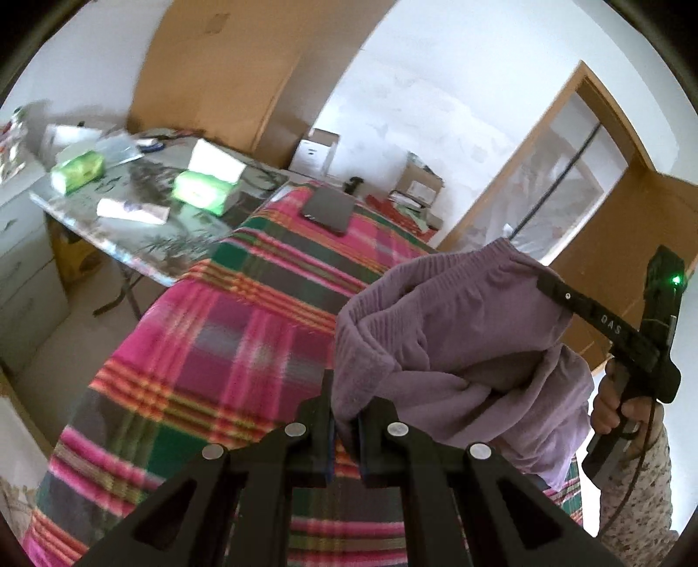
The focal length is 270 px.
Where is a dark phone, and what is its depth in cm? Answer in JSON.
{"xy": [330, 207], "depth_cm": 43.4}
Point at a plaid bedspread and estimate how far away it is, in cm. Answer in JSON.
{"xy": [221, 361], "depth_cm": 18.7}
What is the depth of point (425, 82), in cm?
93.4
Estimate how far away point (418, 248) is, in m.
0.536
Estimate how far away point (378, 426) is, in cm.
8.2
